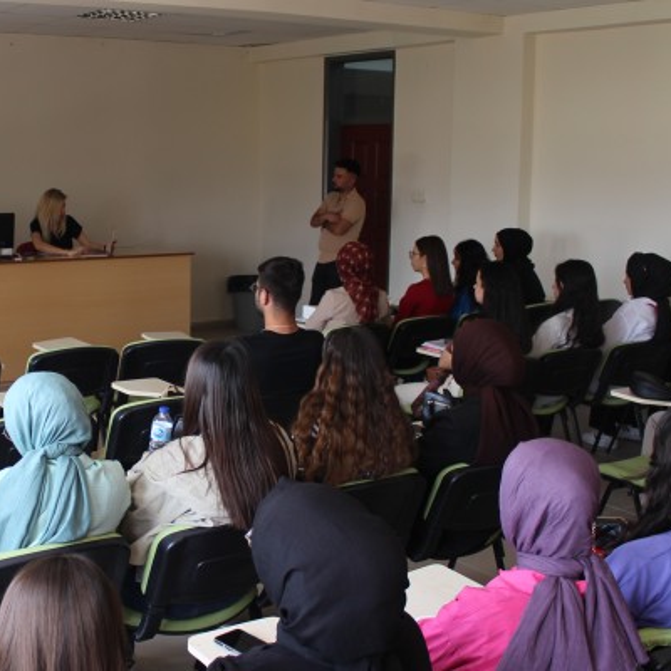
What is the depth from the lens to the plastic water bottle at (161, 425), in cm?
390.0
